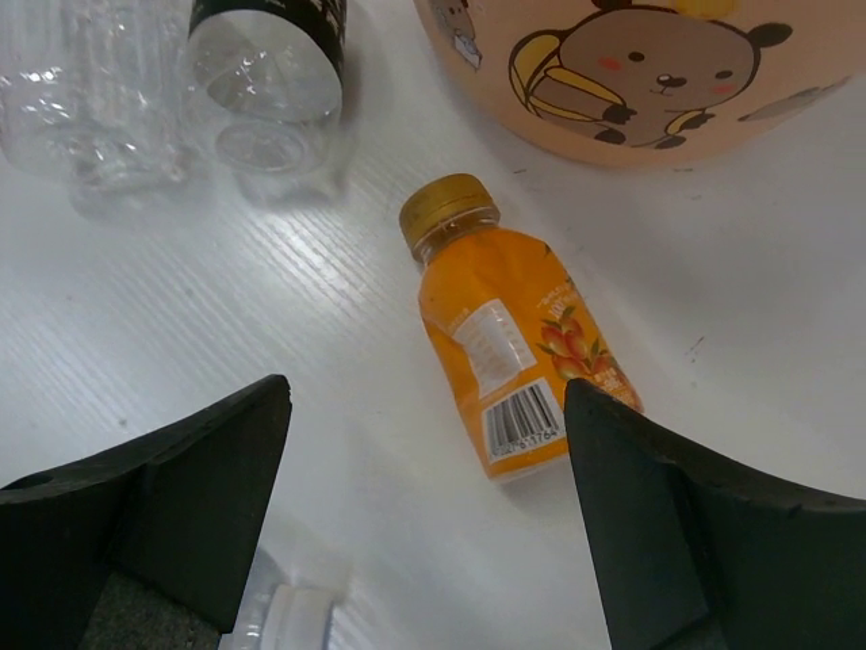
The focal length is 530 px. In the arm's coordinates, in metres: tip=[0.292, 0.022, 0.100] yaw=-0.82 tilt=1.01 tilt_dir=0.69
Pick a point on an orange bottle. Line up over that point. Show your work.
Orange bottle: pixel (512, 331)
Going straight down, the gripper lands at: (416, 390)
Offset right in the picture ≈ 0.030 m
Offset up in the picture ≈ 0.019 m
Picture right, in the arm's axes = (cos(yaw), sin(yaw)) = (cos(-0.82), sin(-0.82)) = (0.682, -0.731)
Picture up, in the arm's axes = (-sin(yaw), cos(yaw)) = (0.731, 0.682)
Move = offset right * picture right + offset up * picture up = 0.030 * (0.682, -0.731) + 0.019 * (0.731, 0.682) = (0.034, -0.009) m
New position = tip + move = (0.292, 0.022) + (0.034, -0.009) = (0.326, 0.013) m
Length of the move = sqrt(0.034^2 + (-0.009)^2) = 0.035 m
Already lined up (within 0.02 m)? 0.035 >= 0.02, so no
